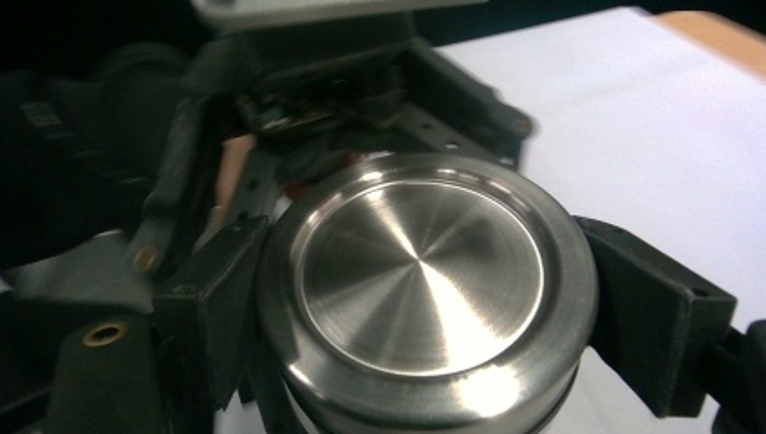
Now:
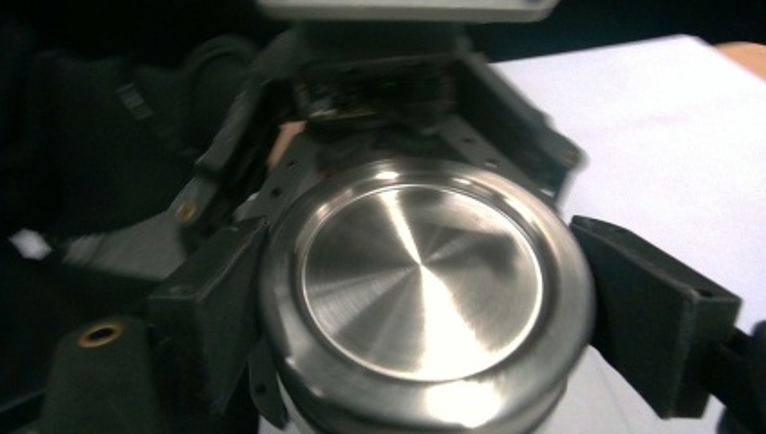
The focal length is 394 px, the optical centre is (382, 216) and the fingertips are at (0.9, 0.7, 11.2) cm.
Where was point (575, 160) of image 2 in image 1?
[528, 128]
